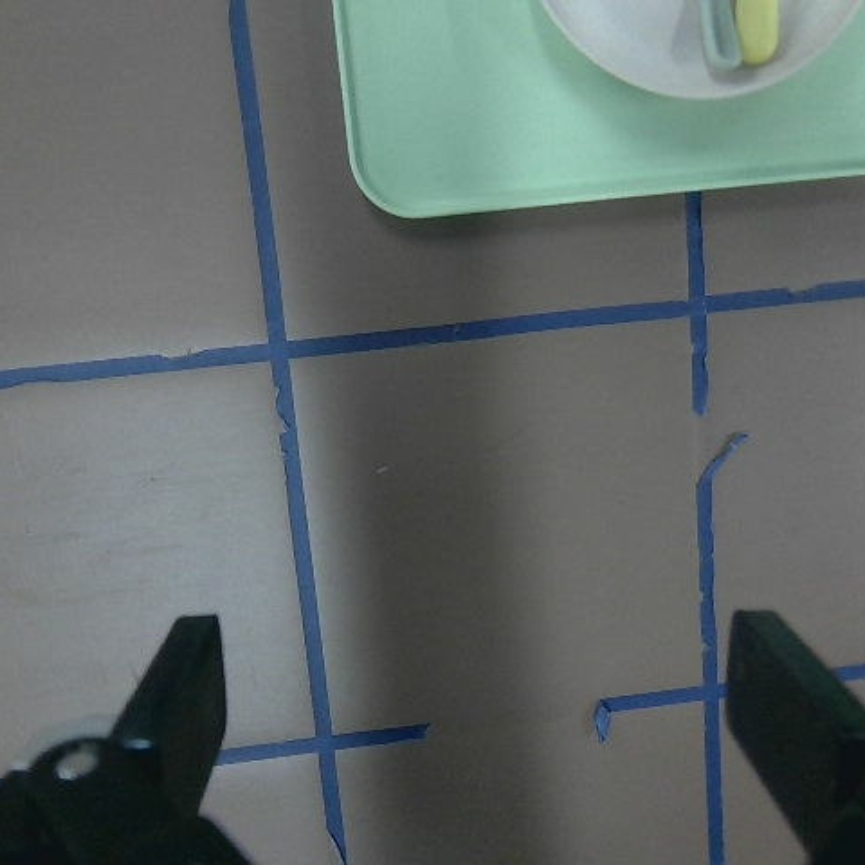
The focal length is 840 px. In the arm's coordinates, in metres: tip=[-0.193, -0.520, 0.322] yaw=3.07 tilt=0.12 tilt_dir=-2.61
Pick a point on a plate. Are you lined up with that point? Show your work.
Plate: pixel (644, 40)
Going straight down, the gripper lands at: (392, 420)
Gap right in the image: about 0.137 m
Gap up in the image: about 0.201 m
Image right, in the arm's axes = (cos(yaw), sin(yaw)) = (cos(3.07), sin(3.07)) = (-0.997, 0.072)
Image up, in the arm's axes = (-sin(yaw), cos(yaw)) = (-0.072, -0.997)
Move = gap right * image right + gap up * image up = 0.137 * (-0.997, 0.072) + 0.201 * (-0.072, -0.997) = (-0.151, -0.191) m
Goal = tip + move = (-0.193, -0.520) + (-0.151, -0.191) = (-0.344, -0.711) m
Distance to move = sqrt((-0.151)^2 + (-0.191)^2) = 0.243 m
Lined up (within 0.02 m)? 0.243 >= 0.02, so no
